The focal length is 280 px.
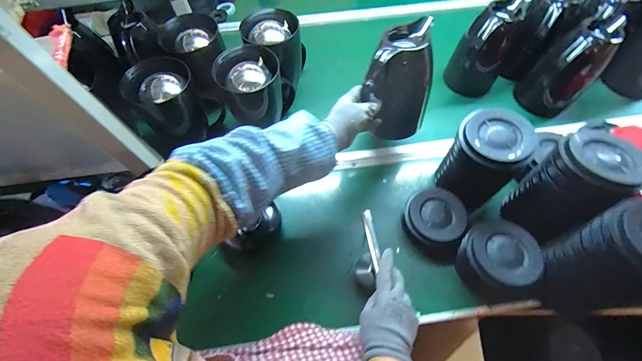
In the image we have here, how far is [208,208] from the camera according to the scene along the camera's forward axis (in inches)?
12.33

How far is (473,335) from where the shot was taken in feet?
1.709

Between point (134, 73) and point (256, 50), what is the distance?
0.244 m

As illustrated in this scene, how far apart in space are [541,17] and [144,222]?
0.876 m

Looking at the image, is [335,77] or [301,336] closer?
[301,336]

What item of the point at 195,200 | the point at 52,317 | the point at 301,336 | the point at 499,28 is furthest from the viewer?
the point at 499,28

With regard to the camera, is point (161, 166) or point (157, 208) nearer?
point (157, 208)

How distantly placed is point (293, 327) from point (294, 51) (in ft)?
1.893

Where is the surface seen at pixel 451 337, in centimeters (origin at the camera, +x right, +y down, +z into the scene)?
(25.5, 30.7, 54.5)

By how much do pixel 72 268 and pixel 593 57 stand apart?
2.957 feet

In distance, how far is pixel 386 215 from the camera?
1.972 feet

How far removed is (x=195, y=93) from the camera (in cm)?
60.2

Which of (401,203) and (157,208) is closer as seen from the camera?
(157,208)

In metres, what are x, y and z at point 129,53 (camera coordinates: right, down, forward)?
(-0.421, -0.280, 0.613)

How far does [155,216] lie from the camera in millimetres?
252

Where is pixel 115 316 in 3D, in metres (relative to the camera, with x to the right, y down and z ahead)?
(-0.141, 0.093, 0.192)

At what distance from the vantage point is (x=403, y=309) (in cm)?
40.4

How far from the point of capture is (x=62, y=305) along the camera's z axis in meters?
0.166

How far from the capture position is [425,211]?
1.834ft

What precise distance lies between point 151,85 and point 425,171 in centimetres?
61.0

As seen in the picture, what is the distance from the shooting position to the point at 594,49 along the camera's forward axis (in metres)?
0.582

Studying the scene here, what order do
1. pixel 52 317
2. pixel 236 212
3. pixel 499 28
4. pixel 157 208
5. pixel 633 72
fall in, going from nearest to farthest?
pixel 52 317 < pixel 157 208 < pixel 236 212 < pixel 499 28 < pixel 633 72

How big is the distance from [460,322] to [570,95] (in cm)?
58.9
